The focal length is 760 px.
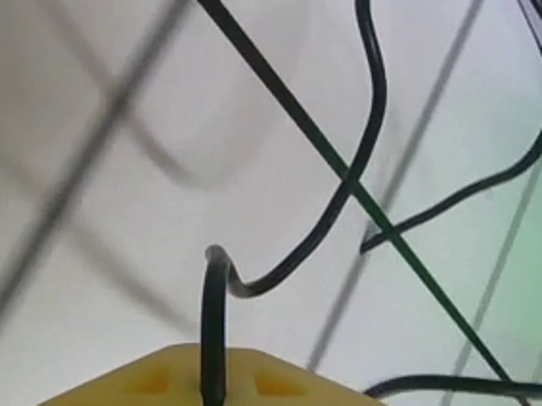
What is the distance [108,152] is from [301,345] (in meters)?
0.087

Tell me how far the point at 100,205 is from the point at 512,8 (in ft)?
0.573

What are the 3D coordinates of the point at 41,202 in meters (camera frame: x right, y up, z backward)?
(-0.037, 0.000, -0.119)

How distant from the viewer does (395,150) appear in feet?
0.686

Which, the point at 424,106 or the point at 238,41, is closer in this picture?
the point at 238,41

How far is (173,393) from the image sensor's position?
8.1cm

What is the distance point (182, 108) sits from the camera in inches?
5.47

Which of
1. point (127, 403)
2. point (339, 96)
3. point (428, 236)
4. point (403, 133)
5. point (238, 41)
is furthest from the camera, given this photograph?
point (428, 236)

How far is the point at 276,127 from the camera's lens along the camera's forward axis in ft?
0.536

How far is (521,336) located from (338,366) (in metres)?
0.154

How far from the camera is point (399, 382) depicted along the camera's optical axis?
246 millimetres

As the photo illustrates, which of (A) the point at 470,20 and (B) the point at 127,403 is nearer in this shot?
(B) the point at 127,403

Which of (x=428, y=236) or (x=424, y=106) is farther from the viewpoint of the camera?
(x=428, y=236)

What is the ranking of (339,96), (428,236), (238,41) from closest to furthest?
1. (238,41)
2. (339,96)
3. (428,236)

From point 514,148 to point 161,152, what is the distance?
179 millimetres

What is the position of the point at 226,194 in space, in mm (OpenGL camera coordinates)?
(-9, 2, -156)

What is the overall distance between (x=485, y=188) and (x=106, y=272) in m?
0.164

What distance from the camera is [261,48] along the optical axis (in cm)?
15.3

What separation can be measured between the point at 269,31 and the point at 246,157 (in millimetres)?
27

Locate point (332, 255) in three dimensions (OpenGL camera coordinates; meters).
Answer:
(0.015, -0.013, -0.195)

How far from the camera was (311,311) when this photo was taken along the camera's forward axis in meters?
0.194

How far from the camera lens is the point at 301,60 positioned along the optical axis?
0.541ft

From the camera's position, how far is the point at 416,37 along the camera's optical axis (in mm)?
203
